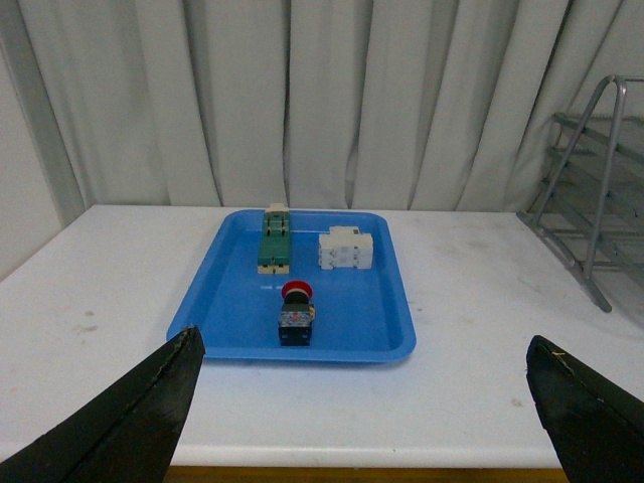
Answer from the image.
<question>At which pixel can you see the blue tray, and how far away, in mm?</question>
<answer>387,302, 501 millimetres</answer>
